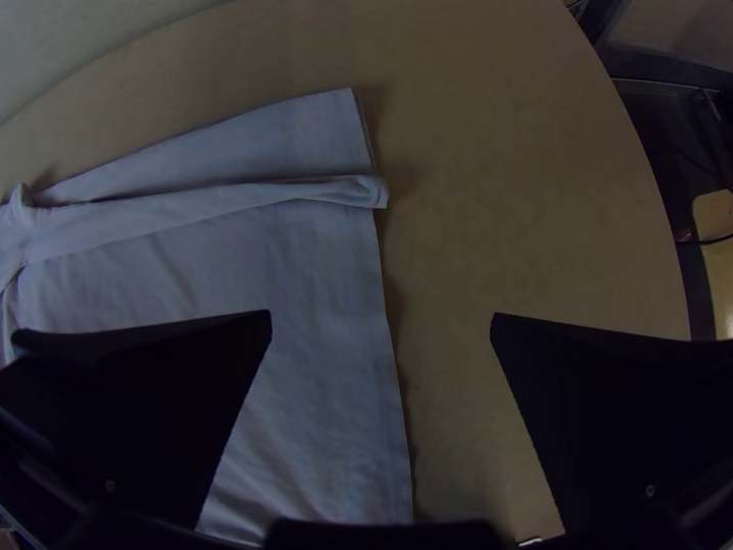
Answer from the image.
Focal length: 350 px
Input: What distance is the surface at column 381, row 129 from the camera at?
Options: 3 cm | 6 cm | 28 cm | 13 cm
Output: 28 cm
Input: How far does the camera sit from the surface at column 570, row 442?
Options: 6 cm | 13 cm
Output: 6 cm
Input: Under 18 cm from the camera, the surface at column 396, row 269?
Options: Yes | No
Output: No
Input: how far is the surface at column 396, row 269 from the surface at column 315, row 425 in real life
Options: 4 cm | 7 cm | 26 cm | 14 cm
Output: 14 cm
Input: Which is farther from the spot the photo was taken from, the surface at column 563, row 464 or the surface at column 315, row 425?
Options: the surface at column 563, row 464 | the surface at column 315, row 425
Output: the surface at column 315, row 425
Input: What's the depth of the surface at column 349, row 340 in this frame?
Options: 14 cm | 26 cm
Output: 26 cm
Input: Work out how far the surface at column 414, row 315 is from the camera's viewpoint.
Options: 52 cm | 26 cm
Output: 26 cm
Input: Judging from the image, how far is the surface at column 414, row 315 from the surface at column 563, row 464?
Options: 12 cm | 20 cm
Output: 20 cm
